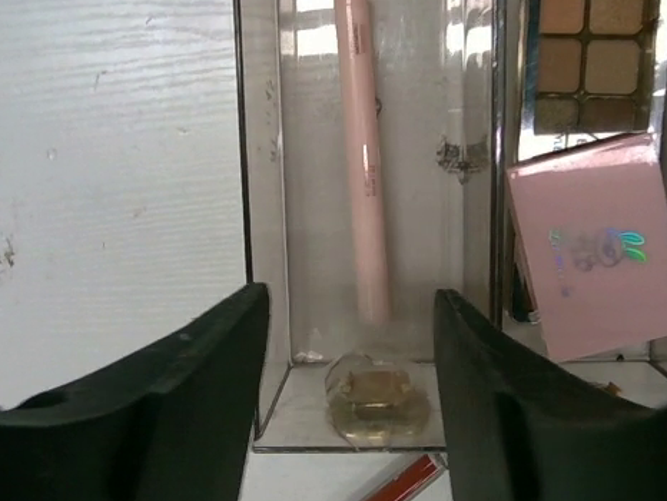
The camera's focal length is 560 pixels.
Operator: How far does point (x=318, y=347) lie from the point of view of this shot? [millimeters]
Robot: Approximately 244 mm.
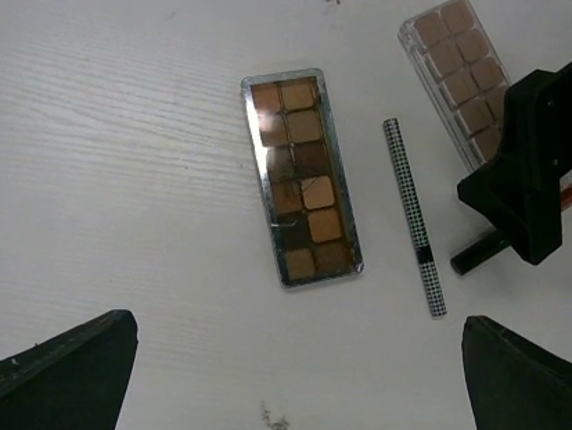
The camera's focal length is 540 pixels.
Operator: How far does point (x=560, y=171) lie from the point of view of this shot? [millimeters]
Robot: Approximately 247 mm.
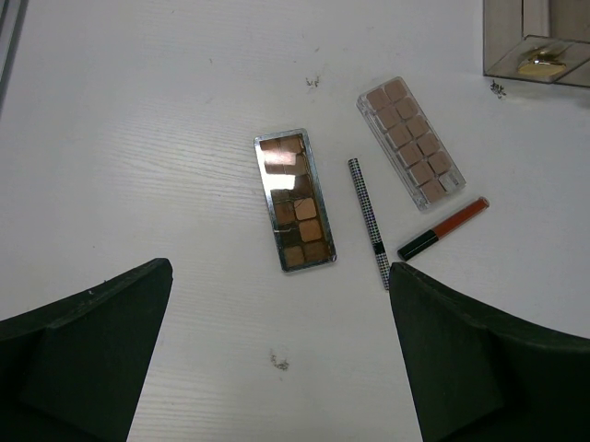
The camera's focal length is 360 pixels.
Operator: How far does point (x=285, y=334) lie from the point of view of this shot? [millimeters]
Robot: Approximately 323 mm.
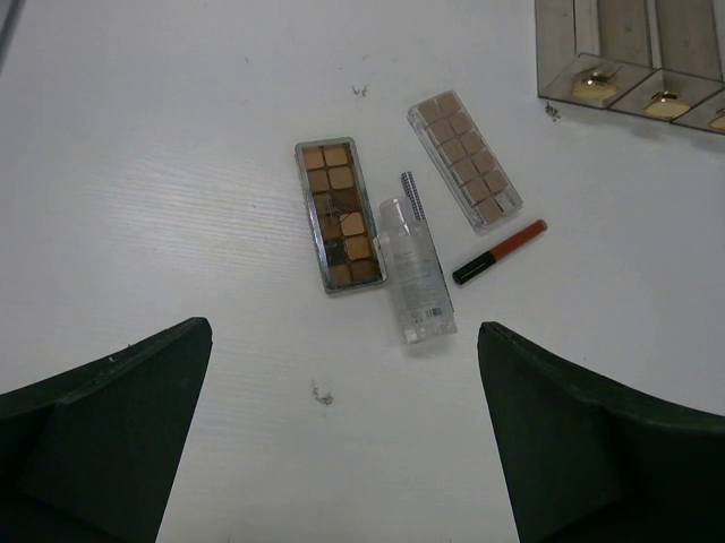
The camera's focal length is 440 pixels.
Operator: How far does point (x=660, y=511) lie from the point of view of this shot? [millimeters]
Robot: Approximately 62 mm.
